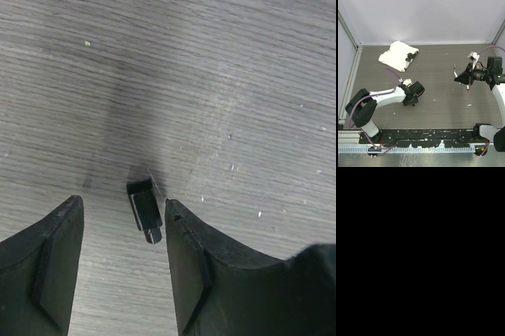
From where the picture was taken, the spot at (273, 57) is about 14cm away.
From where the picture was taken, the stubby black pen cap @ (144, 210) is about 15cm away.
Relative to the camera, the spot at (182, 292) sits at a depth of 10cm.
From the look of it, the spot at (39, 194) is 15cm from the camera.
The spot at (105, 140) appears at a camera distance of 14cm.
The z-distance from the camera to the spot at (39, 308) is 7cm.
